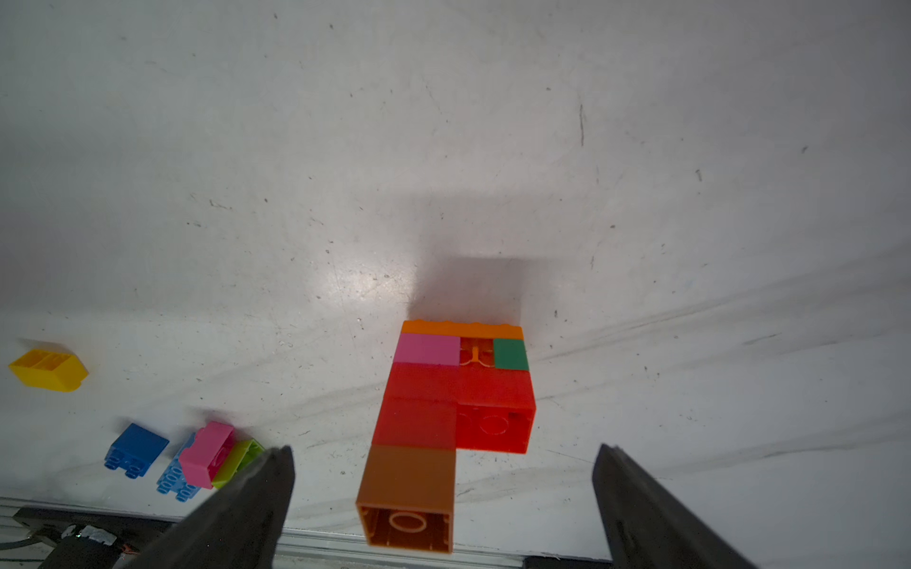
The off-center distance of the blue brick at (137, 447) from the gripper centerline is twenty-five centimetres left.
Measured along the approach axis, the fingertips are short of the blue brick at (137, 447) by eleven centimetres.
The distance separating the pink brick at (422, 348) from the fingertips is seven centimetres.
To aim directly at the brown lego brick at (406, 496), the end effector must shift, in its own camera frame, down.
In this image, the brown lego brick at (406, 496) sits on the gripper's left.
